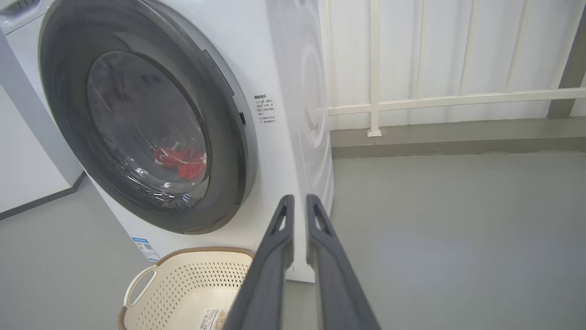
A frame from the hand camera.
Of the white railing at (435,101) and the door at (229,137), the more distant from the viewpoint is the white railing.
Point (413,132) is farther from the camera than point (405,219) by 14.6 inches.
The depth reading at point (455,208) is 27.3 inches.
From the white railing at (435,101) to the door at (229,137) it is 38.6 inches.
